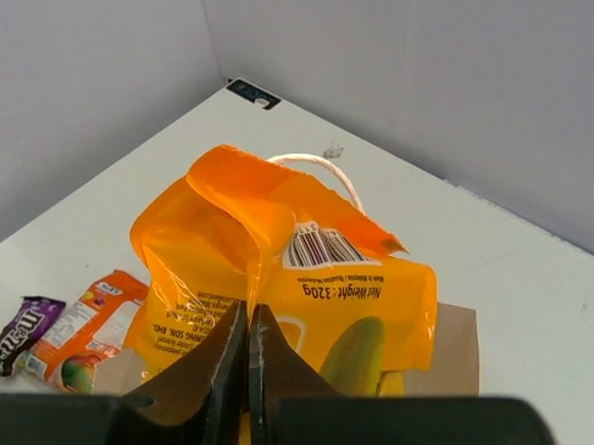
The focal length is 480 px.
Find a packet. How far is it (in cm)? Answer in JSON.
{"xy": [89, 332], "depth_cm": 55.3}
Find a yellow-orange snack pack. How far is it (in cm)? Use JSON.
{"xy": [289, 246], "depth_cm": 15.7}
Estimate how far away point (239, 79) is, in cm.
85.8
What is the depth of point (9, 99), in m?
0.651
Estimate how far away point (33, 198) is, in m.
0.754
